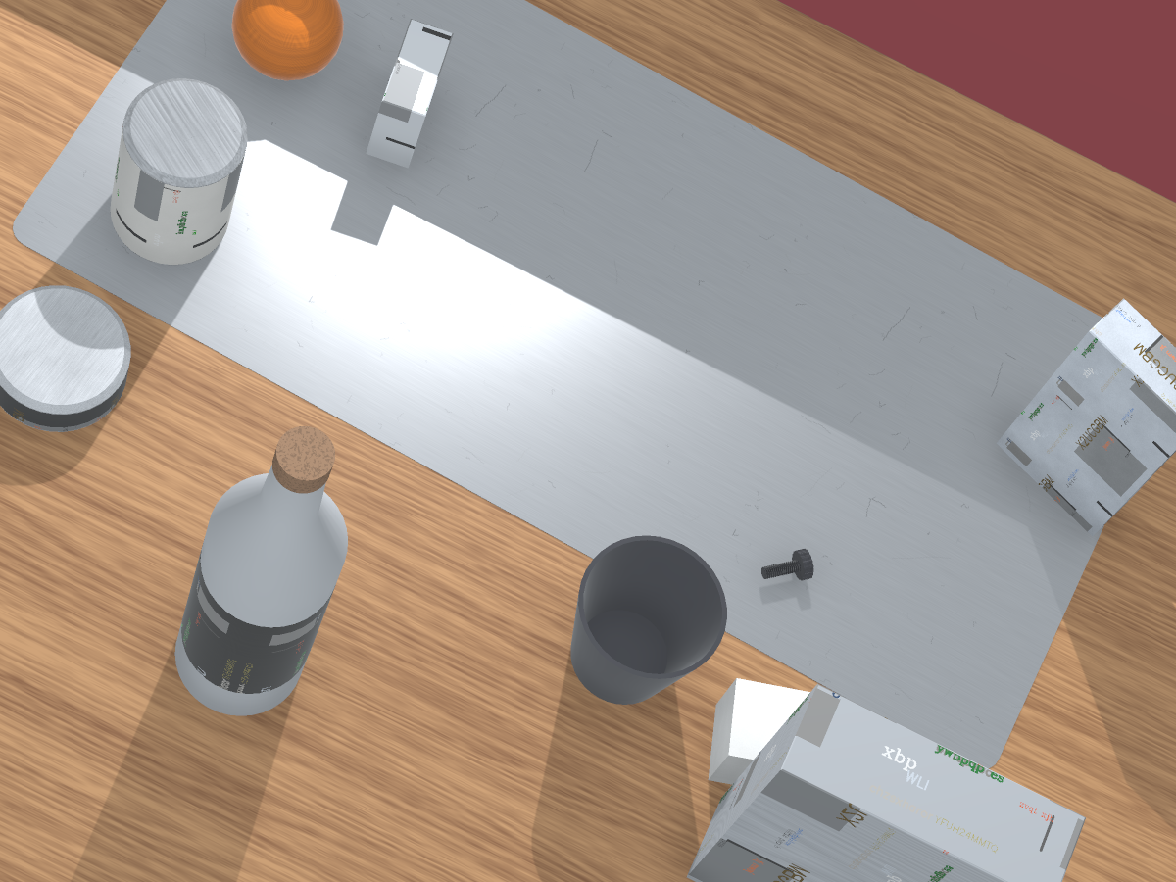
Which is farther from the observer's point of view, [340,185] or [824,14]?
[824,14]

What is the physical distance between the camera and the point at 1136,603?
1969 millimetres

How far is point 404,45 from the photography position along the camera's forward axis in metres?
1.939

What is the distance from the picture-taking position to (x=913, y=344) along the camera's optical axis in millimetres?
2010

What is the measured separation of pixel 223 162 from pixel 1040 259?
1.861 ft

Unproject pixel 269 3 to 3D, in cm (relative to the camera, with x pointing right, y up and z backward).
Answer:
(-20.0, 27.5, -193.7)

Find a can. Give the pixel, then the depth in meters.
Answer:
(177,171), 1.822 meters

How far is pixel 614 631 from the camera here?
6.167 feet

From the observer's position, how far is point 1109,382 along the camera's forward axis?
1861 millimetres

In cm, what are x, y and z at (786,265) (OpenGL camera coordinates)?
(13.0, 11.5, -201.4)

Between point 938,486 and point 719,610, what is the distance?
226mm

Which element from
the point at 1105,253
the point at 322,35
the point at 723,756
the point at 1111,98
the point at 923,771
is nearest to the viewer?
the point at 923,771

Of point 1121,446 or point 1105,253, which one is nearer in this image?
point 1121,446

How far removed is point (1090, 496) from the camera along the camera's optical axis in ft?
6.407

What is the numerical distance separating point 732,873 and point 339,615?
0.921ft

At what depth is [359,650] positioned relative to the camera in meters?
1.844

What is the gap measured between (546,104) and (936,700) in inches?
18.35

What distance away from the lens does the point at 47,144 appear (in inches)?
76.19
